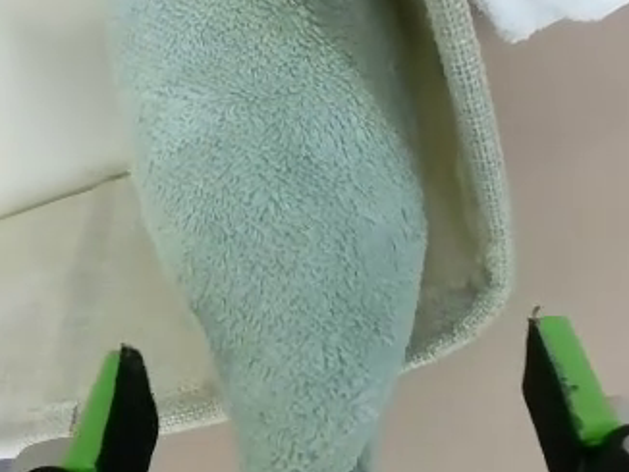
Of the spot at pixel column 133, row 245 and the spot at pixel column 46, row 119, the spot at pixel column 46, row 119 is lower.
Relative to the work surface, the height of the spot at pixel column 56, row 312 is 84 mm.
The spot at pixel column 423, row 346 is 137 mm above the work surface.
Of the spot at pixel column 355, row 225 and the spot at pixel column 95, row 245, the spot at pixel column 95, row 245 is lower.
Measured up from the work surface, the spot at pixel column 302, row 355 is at 175 mm.
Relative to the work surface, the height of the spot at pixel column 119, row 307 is 89 mm.
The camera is 263 mm above the work surface.
